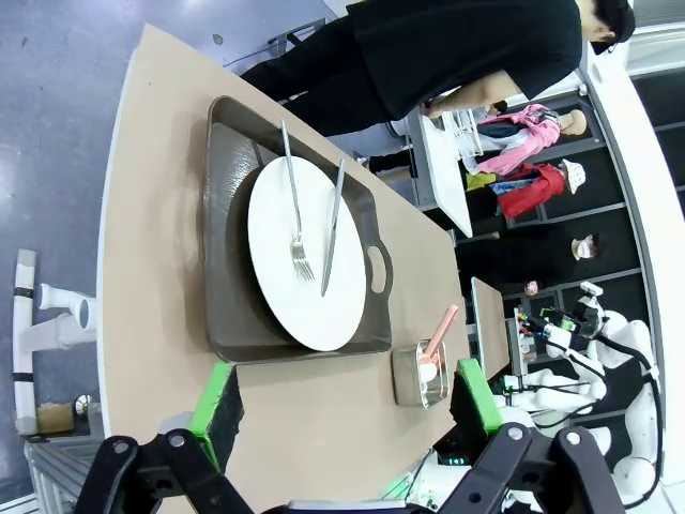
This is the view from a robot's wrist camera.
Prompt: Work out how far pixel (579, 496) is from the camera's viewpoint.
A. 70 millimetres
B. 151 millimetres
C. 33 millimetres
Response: A.

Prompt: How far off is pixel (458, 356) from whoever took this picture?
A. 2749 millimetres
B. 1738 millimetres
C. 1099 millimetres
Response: C.

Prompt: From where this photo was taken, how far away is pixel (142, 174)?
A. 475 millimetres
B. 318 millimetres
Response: B.

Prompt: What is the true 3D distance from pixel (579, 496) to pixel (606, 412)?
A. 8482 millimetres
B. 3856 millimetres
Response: B.

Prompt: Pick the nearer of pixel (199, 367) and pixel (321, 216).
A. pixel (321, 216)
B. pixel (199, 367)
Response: B.

